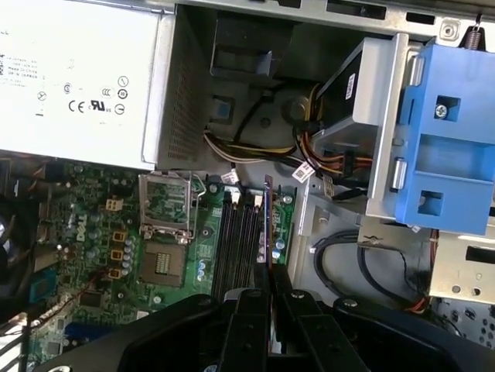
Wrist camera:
**Can you see whether the square processor socket at pixel x=164, y=260 or the little white barcode sticker at pixel x=353, y=77 is farther from the camera? Use a full sentence.**
From the camera's viewpoint, the farther of the square processor socket at pixel x=164, y=260 and the little white barcode sticker at pixel x=353, y=77 is the square processor socket.

**How wide must the gripper open to fit around the square processor socket at pixel x=164, y=260? Use a full sentence.**
The width of the square processor socket at pixel x=164, y=260 is 4.1 centimetres.

**What distance separates the motherboard from the camera? Use a full sentence.**
The picture puts the motherboard at a depth of 29.8 centimetres.

